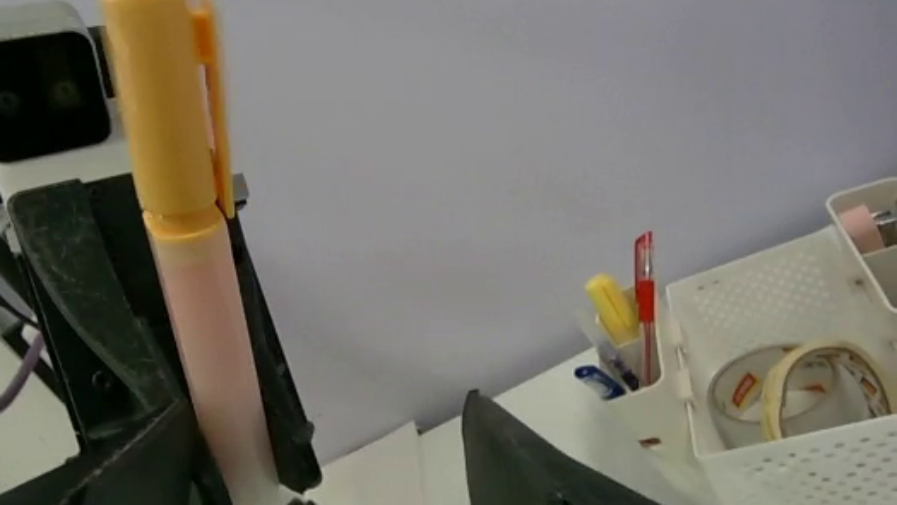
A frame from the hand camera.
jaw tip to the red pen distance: 40 centimeters.
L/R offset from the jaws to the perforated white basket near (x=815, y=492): 28 centimeters right.
